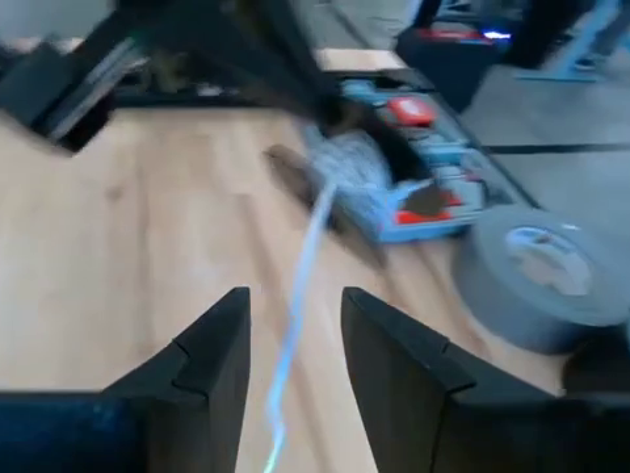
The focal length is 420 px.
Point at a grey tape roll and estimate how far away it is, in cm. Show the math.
Position in the image: (540, 291)
Edge pixels: (495, 207), (573, 348)
Size in pixels = sqrt((573 - 495)**2 + (348 - 207)**2) = 161 px
Physical size ~ 14.0 cm
Depth = focal length * physical size / size in pixels = 420 * 14.0 / 161 = 36.5 cm
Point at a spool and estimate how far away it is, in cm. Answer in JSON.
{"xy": [626, 361], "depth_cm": 29.3}
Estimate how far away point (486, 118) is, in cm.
245.0
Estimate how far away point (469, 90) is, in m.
2.332
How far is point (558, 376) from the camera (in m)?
0.349
